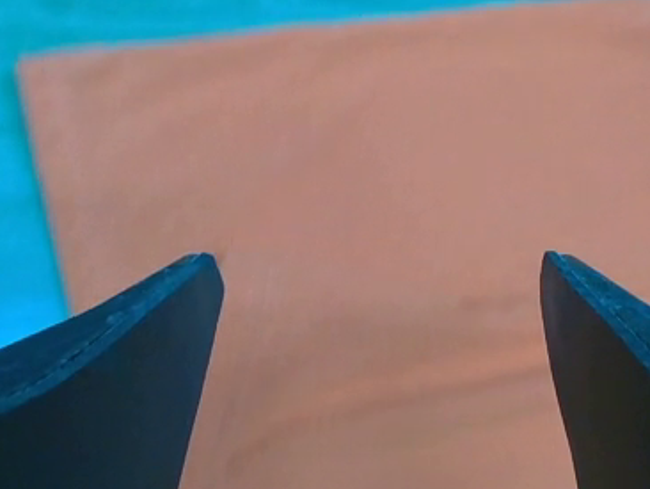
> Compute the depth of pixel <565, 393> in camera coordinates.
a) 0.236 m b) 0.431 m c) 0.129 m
c) 0.129 m
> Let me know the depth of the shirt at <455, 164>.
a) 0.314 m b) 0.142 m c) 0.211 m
a) 0.314 m
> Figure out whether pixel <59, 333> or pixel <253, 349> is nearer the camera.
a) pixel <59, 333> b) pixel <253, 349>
a) pixel <59, 333>
